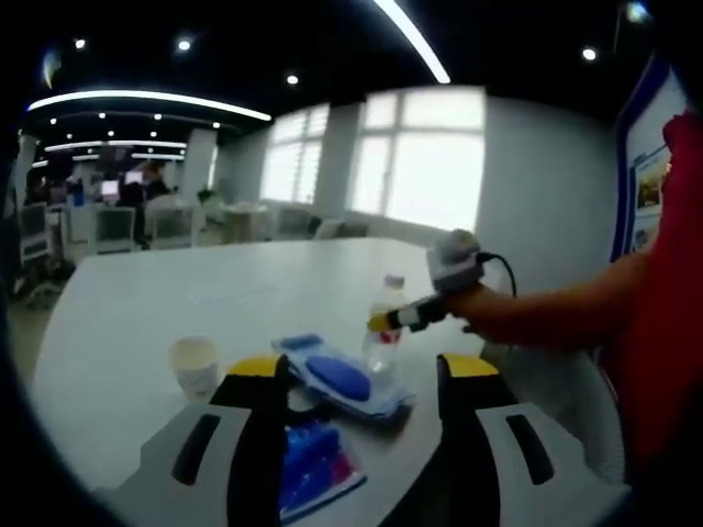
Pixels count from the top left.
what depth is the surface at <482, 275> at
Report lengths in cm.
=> 27.3
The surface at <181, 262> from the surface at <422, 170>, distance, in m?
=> 2.509
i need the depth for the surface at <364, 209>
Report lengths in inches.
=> 119.1
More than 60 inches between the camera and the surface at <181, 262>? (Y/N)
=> N
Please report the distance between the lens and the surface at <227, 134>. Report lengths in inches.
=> 213.6
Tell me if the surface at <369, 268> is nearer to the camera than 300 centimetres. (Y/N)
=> Y
